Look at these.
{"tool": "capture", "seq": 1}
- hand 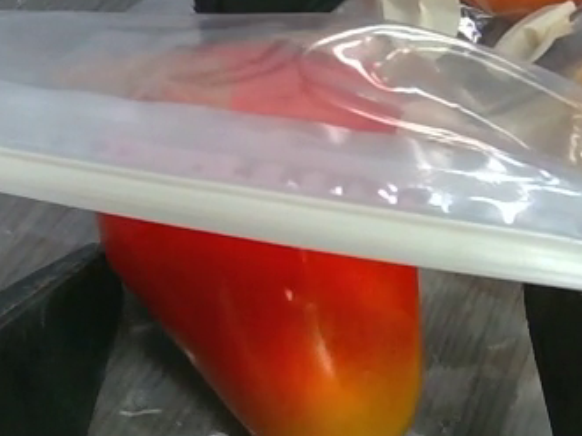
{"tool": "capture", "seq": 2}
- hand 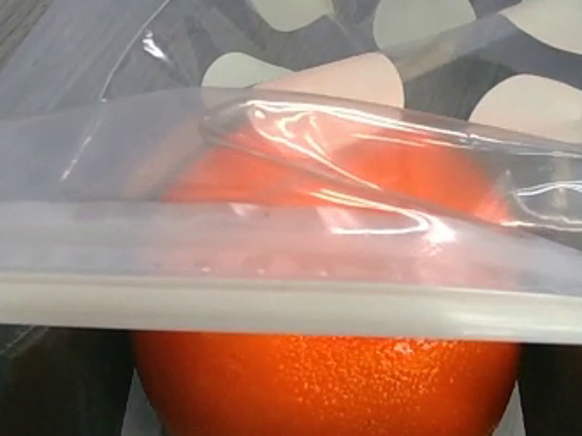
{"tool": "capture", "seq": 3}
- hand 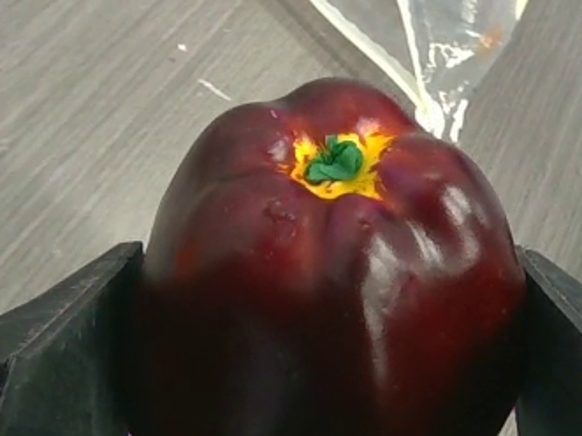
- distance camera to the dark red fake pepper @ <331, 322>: 0.096 m
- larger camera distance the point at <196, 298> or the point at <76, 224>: The point at <76, 224>
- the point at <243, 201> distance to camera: 0.101 m
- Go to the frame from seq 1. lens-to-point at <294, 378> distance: 0.119 m
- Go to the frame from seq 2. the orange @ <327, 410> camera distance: 0.104 m
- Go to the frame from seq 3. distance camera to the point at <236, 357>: 0.101 m
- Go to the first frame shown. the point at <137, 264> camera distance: 0.126 m
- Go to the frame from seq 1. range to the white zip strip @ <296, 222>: 0.083 m
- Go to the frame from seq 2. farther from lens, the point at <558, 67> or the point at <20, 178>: The point at <20, 178>
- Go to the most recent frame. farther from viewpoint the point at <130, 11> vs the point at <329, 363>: The point at <130, 11>
